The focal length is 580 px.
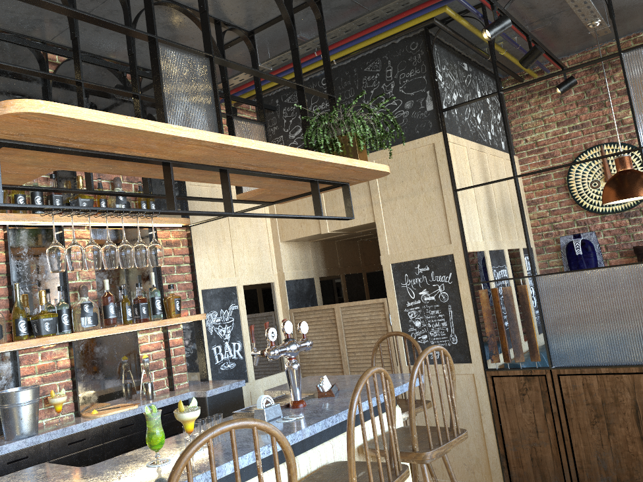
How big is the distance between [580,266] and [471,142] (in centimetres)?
159

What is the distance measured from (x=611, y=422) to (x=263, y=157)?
107 inches

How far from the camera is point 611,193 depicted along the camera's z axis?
4.25 m

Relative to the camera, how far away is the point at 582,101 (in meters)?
5.40

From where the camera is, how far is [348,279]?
19.5 ft

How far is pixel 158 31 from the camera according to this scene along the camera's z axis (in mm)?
3676

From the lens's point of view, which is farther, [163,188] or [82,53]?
[163,188]

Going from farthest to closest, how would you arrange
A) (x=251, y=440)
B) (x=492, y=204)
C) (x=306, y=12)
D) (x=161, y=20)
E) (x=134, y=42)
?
1. (x=492, y=204)
2. (x=306, y=12)
3. (x=161, y=20)
4. (x=134, y=42)
5. (x=251, y=440)

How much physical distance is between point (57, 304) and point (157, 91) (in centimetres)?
158

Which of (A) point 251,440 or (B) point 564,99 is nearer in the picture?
(A) point 251,440

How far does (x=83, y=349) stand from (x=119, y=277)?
527mm

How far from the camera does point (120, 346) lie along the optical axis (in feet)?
12.1

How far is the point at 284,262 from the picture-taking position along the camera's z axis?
5.12 m

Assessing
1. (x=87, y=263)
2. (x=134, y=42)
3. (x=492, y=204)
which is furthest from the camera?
(x=492, y=204)

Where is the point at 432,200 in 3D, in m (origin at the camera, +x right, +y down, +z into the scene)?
(0.80, -0.30, 4.31)

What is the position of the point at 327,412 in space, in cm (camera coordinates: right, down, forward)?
(3, 76, 262)

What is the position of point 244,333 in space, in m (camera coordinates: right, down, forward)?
(-0.62, 0.75, 4.65)

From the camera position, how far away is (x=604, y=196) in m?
4.33

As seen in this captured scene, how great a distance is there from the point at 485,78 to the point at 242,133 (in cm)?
275

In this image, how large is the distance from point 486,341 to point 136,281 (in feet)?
8.17

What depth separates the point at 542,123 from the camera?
5.59 m

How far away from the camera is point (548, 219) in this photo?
5.57 m

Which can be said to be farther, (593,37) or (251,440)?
(593,37)
